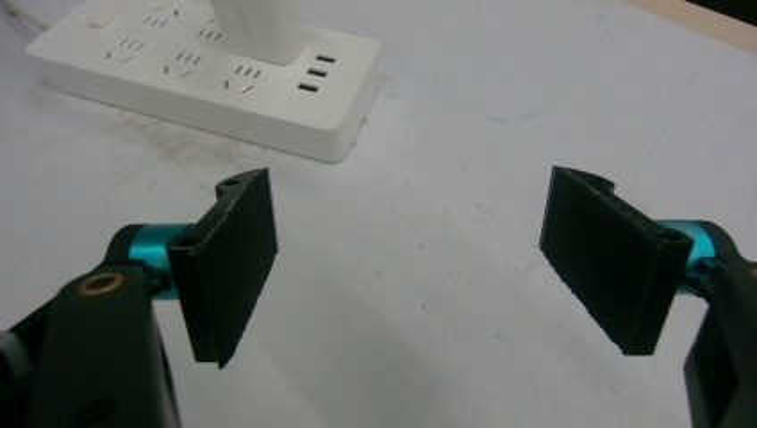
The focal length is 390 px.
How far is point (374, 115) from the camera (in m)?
0.260
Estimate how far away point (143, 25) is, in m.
0.260
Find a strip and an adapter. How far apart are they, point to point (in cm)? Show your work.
Strip: at (215, 81), depth ≈ 23.2 cm
Adapter: at (261, 27), depth ≈ 22.3 cm
Gap in the image plane ≈ 4.1 cm
Depth gap = 23.2 - 22.3 = 0.9 cm
Total distance = √(gap in the image plane² + depth gap²) = √(4.1² + 0.9²) = 4.2 cm
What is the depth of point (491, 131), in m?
0.255
